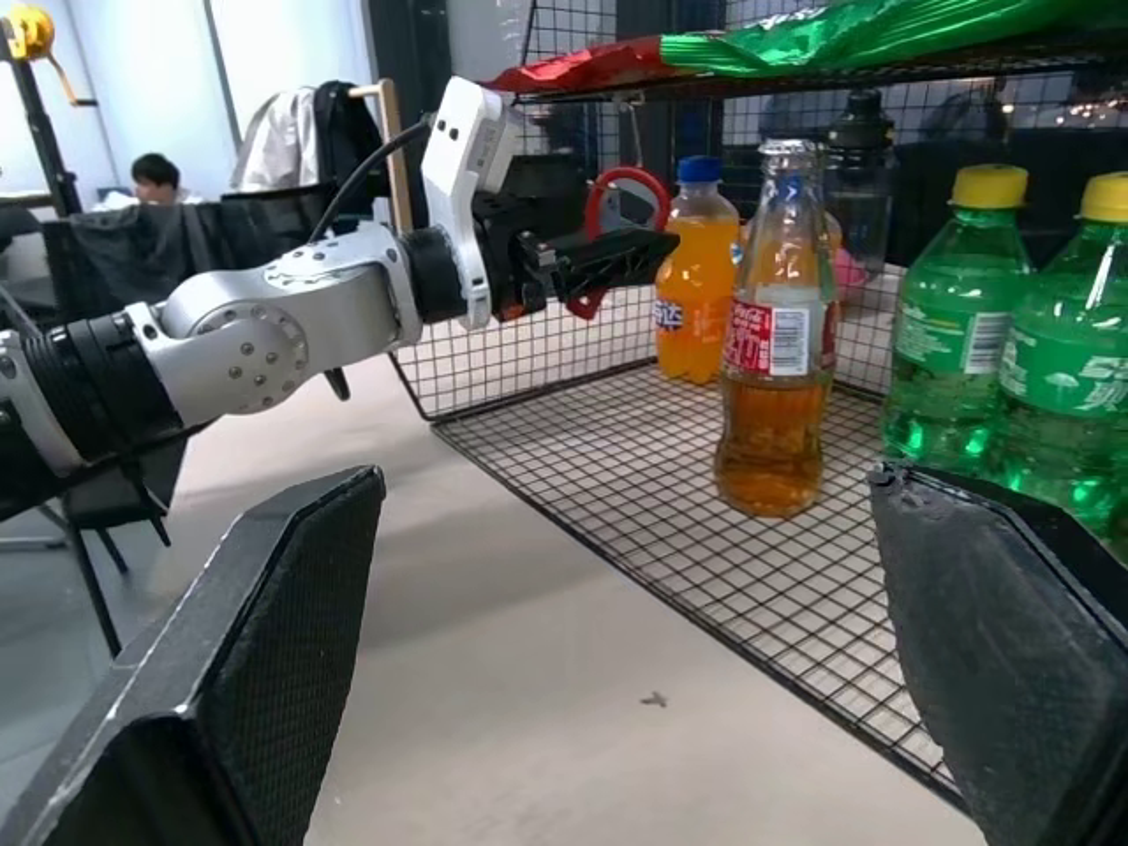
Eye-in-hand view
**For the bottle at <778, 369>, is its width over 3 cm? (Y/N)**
Y

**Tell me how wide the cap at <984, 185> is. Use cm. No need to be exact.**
2 cm

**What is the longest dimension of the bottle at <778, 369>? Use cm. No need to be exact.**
17 cm

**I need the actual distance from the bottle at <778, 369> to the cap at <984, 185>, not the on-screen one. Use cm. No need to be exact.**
13 cm

